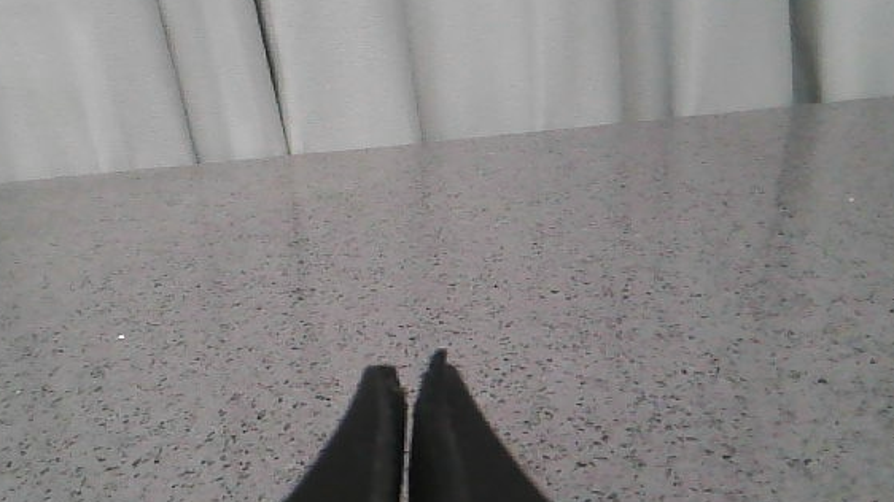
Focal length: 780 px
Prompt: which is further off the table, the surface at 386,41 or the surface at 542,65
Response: The surface at 386,41

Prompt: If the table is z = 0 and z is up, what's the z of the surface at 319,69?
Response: 66 mm

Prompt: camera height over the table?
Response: 170 mm

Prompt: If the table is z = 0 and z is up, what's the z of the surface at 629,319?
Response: 0 mm

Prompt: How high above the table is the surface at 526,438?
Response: 0 mm

